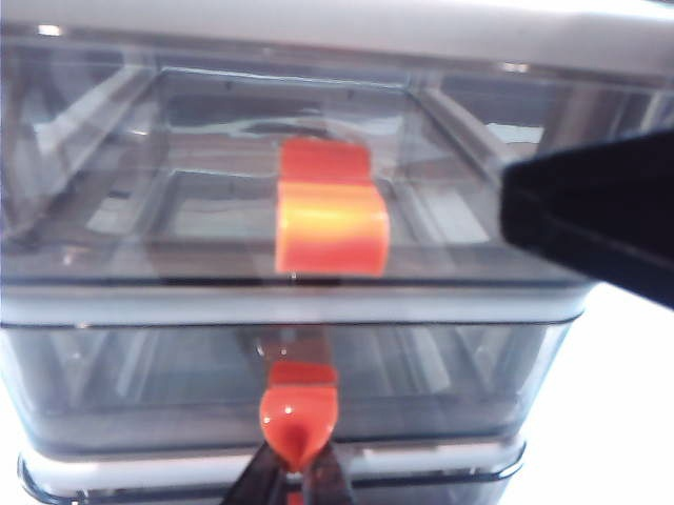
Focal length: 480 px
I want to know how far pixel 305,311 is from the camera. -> About 10cm
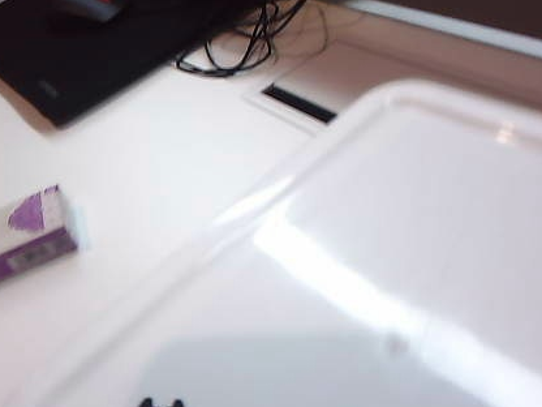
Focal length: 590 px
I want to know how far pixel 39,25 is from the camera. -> About 69cm
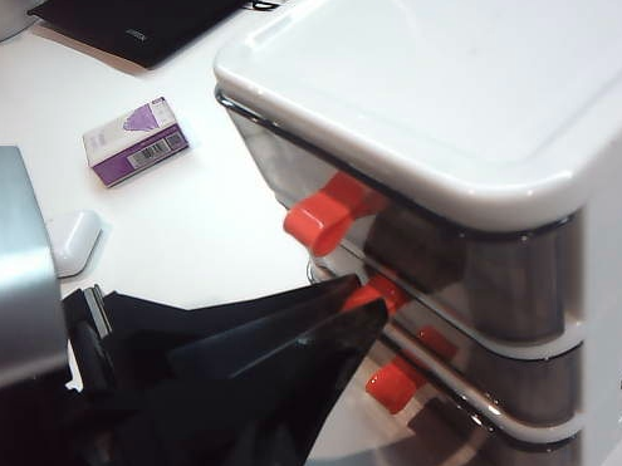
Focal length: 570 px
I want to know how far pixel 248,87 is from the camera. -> About 17cm
